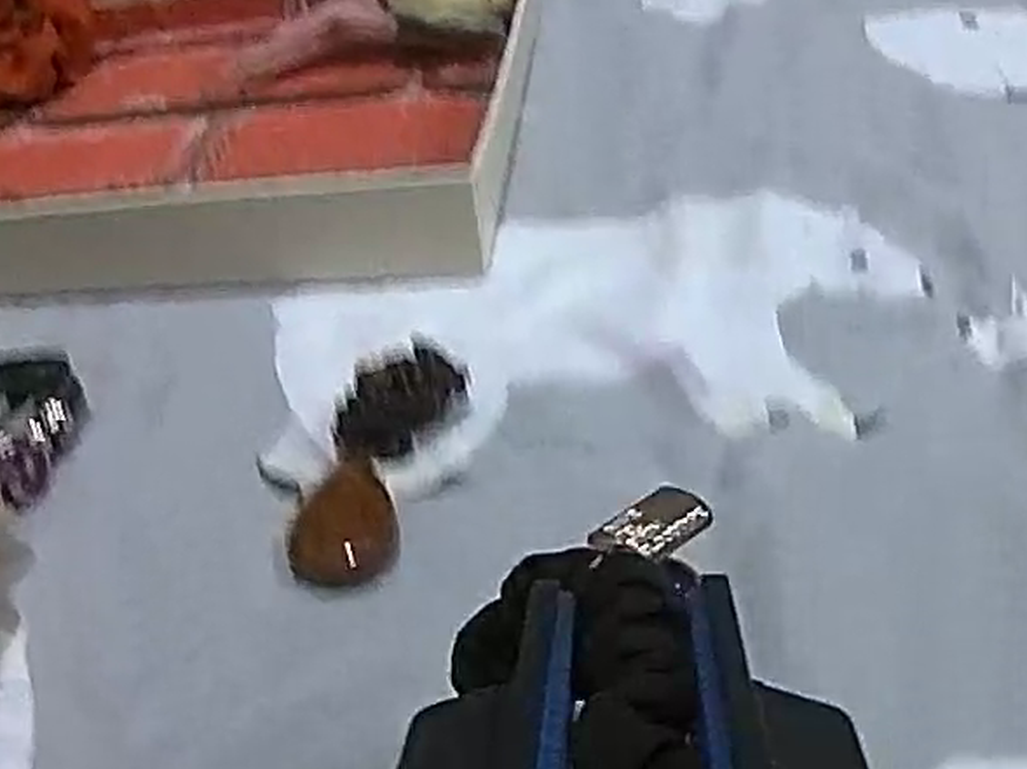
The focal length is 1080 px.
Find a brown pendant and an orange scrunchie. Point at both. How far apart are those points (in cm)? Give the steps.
Brown pendant: pixel (340, 543), depth ≈ 22.2 cm
Orange scrunchie: pixel (21, 23), depth ≈ 45.0 cm
Offset across the image ≈ 30.4 cm
Depth offset = 45.0 − 22.2 = 22.8 cm
Distance = √(offset across the image² + depth offset²) = √(30.4² + 22.8²) = 38.0 cm
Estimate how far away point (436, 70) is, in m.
0.44
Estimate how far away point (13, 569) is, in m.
0.23
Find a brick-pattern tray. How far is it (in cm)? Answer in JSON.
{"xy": [244, 211], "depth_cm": 29.7}
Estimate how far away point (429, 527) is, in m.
0.23
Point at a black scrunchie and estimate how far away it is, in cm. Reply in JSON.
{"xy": [632, 747], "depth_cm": 10.4}
